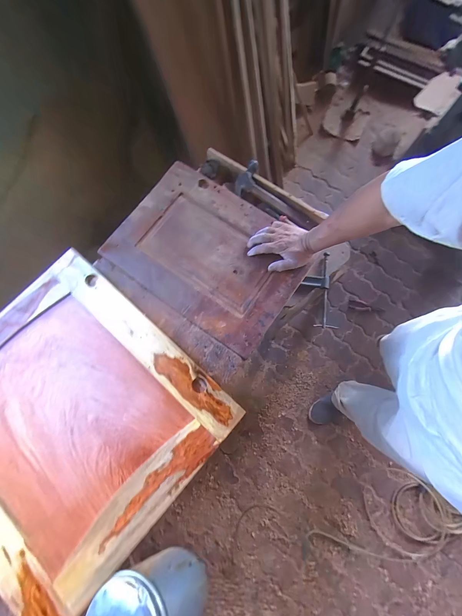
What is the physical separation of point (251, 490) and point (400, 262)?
4.372ft

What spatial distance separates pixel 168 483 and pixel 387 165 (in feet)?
6.045

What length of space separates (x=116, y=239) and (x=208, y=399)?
18.49 inches

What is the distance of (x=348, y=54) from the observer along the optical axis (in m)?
1.600

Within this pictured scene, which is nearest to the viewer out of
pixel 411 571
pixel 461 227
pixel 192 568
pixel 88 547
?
pixel 192 568

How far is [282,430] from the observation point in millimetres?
1216

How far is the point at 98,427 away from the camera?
1.838 ft

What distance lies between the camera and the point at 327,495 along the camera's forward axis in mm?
1149

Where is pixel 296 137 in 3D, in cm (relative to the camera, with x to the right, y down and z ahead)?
(39.2, -102.3, 153.9)

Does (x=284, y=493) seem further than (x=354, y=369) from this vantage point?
No

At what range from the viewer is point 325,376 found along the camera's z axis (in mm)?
1261

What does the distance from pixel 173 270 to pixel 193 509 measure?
1.098 meters

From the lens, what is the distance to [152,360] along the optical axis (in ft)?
1.912

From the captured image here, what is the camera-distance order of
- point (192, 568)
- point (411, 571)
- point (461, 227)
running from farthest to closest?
1. point (411, 571)
2. point (461, 227)
3. point (192, 568)

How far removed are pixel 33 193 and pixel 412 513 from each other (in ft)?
7.395

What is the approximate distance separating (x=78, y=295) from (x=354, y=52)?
2.196 m

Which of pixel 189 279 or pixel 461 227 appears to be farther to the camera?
pixel 189 279

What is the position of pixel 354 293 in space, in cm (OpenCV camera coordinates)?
(64.2, -7.3, 133.2)

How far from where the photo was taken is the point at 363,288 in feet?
4.380

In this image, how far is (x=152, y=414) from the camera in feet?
1.855

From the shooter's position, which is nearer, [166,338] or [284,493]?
[166,338]

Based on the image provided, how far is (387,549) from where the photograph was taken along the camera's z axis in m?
1.072

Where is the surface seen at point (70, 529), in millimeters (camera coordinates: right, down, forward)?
(-322, 445, 514)
